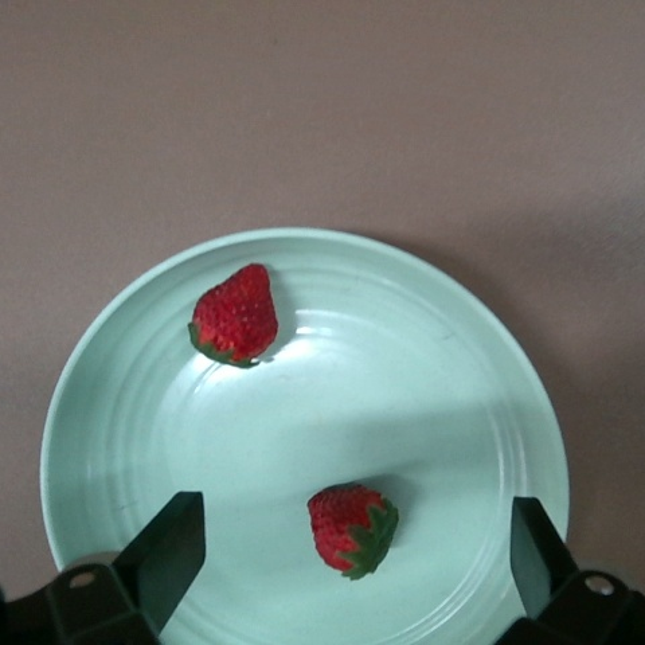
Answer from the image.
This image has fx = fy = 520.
The forward distance from the fingertips along the gripper's pointing direction to the plate near [495, 391] is 34 mm.
Aiming the tool tip at the plate near [495, 391] without moving forward requires 49 mm to the right and 36 mm up.
